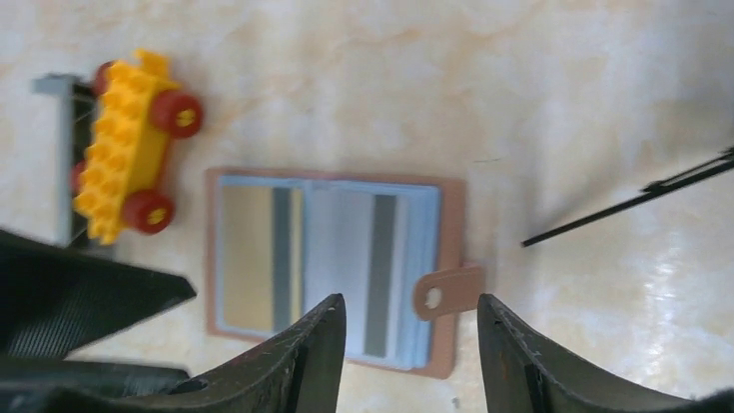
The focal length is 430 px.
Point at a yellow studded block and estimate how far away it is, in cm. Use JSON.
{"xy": [125, 154], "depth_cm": 25.0}
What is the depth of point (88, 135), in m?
0.275
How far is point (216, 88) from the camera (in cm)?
26.2
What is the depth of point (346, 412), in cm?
25.4
